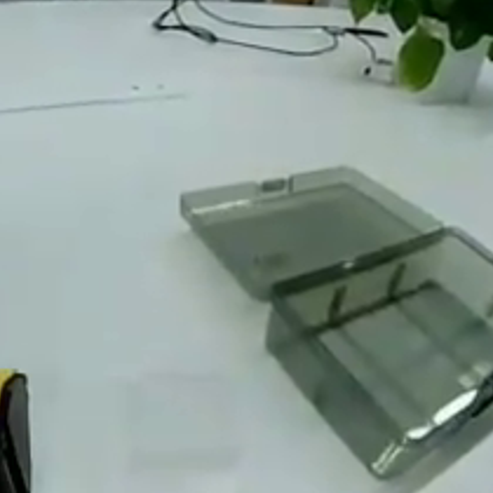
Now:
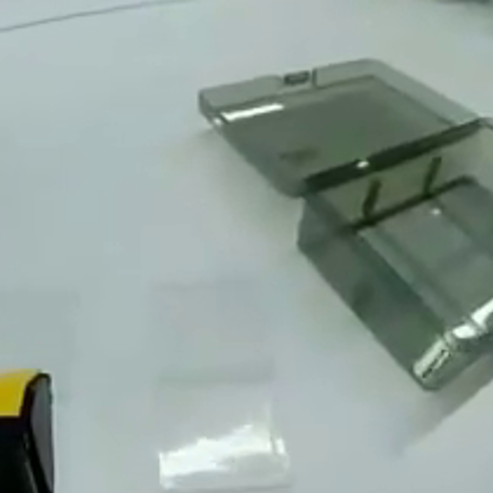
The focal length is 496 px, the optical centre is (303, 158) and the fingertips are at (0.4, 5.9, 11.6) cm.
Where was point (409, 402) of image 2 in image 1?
[364, 491]
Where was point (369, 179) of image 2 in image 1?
[335, 285]
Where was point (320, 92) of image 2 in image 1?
[295, 199]
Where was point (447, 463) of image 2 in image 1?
out of view
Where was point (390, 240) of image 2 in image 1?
[353, 342]
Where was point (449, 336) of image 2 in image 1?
[401, 436]
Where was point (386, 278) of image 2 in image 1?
[343, 380]
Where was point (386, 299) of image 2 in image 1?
[344, 398]
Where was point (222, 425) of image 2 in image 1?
out of view
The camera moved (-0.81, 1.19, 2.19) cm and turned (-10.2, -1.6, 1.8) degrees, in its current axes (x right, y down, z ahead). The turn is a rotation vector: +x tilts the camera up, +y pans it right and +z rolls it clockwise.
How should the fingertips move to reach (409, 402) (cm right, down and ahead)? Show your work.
Same point in image 1: (364, 491)
Lens distortion: significant, but it mostly cancels in the depth
With the camera's turn undone = (364, 491) rotated by (10.2, 1.6, -1.8) degrees = (380, 374)
Shift in x = 380 - 409 = -29 px
Pixels from centre = 380 - 303 = 77 px
Depth = (focal length · move right - pixels from centre · move ahead) / shift = (496 · (-0.81) - 77 · 2.19) / (-29) = (-401.76 - 168.63) / (-29) = -570.39 / (-29) = 19.7 cm
Right of the camera ≈ 4.7 cm
Down from the camera ≈ 10.8 cm
From the fingertips = (right, down, depth) - fingertips = (4.7, 10.8, 19.7) - (0.4, 5.9, 11.6) = (4.3, 4.9, 8.1) cm
Between the fingers? no
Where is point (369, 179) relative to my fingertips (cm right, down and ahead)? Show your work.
Same point in image 1: (335, 285)
Lens distortion: small
With the camera's turn undone = (335, 285) rotated by (10.2, 1.6, -1.8) degrees = (350, 193)
Shift in x = 350 - 369 = -19 px
Pixels from centre = 350 - 303 = 47 px
Depth = (focal length · move right - pixels from centre · move ahead) / shift = (496 · (-0.81) - 47 · 2.19) / (-19) = (-401.76 - 102.93) / (-19) = -504.69 / (-19) = 26.6 cm
Right of the camera = (x - centre x) · depth / focal length = (369 - 303) · 26.6 / 496 = 3.5 cm
Down from the camera = (y - centre y) · depth / focal length = (179 - 158) · 26.6 / 496 = 1.1 cm
From the fingertips = (right, down, depth) - fingertips = (3.5, 1.1, 26.6) - (0.4, 5.9, 11.6) = (3.1, -4.8, 15.0) cm
Between the fingers? no
